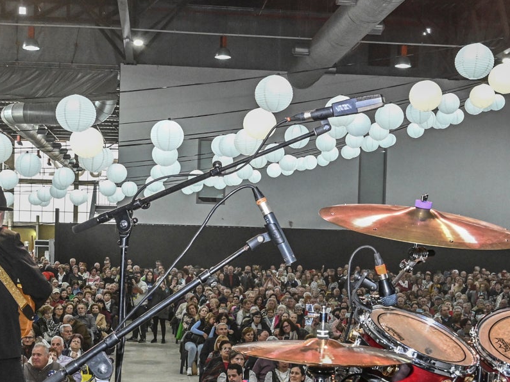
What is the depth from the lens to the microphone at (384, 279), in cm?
324.0
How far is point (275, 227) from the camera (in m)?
2.234
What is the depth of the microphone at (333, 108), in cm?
227.0
